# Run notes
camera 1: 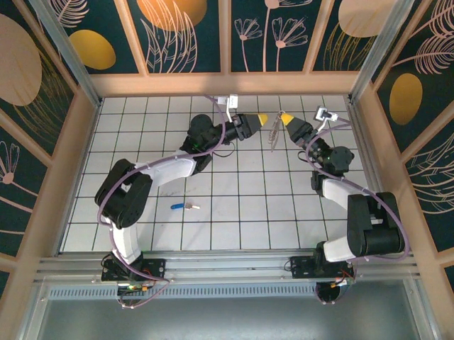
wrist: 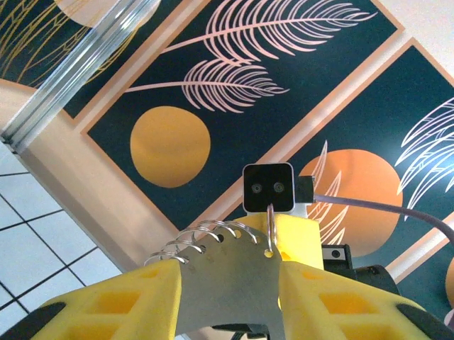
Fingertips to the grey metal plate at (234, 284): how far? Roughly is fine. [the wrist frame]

~5 cm

